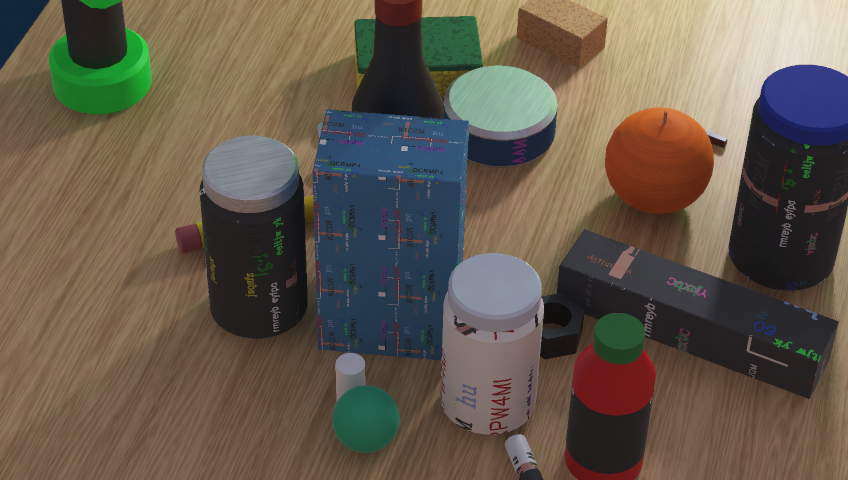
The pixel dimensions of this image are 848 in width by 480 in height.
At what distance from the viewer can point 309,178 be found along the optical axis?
1.403 m

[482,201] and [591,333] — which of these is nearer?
[591,333]

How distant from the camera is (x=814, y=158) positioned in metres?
1.234

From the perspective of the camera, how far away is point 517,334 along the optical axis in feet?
3.817

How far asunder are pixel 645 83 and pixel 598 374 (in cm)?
40.9

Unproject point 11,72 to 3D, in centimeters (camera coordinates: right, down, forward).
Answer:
(-32.2, -13.1, 148.5)

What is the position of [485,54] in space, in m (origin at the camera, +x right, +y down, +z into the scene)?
(0.049, -0.147, 1.512)

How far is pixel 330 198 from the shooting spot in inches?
46.50

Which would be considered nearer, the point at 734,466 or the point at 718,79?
the point at 734,466

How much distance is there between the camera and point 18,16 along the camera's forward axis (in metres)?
3.059

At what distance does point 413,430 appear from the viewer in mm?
1230

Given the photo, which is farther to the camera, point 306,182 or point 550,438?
point 306,182

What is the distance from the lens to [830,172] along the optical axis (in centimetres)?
124.5

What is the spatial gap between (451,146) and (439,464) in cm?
20.3

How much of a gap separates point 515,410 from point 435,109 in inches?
7.93

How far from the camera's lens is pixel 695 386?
4.139 feet

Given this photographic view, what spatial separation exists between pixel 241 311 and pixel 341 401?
0.108 meters
